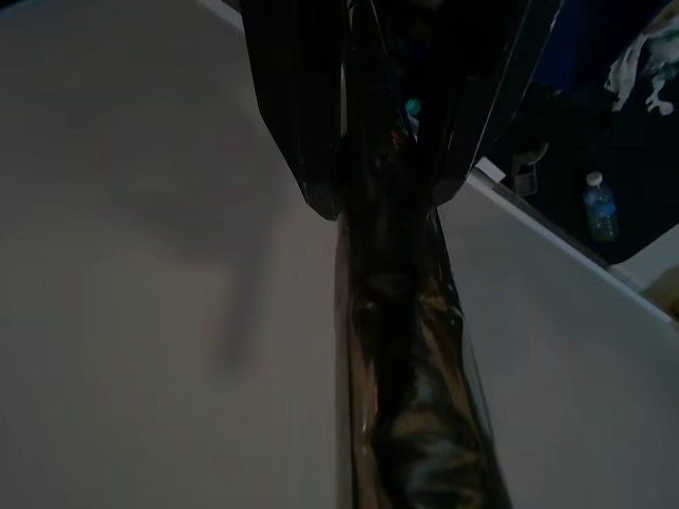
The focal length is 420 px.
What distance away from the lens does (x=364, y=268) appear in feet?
0.224

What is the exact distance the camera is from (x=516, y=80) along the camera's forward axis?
0.068m

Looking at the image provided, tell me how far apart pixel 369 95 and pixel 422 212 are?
3.5 cm

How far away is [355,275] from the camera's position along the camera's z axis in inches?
2.71

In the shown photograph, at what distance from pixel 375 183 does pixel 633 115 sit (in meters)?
1.030

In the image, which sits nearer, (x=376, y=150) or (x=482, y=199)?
(x=376, y=150)

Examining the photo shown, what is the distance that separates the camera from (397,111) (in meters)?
0.091

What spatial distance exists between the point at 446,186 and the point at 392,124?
17 mm

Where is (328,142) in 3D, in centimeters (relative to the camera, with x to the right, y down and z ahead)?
(-0.2, -2.2, 7.8)

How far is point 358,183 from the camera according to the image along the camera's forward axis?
3.07 inches

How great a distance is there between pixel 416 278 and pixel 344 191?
2.4 cm

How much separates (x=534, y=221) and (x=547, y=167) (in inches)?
4.91

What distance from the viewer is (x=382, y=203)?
0.074m

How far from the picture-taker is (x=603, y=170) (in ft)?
3.079

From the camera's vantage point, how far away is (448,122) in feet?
0.241

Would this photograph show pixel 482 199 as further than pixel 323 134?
Yes

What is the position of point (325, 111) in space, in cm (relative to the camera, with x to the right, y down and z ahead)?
(-0.2, -2.6, 7.3)

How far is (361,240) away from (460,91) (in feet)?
0.093

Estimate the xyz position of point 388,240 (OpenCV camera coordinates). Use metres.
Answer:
(0.008, -0.004, 0.070)

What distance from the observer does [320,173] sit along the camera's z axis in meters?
0.083
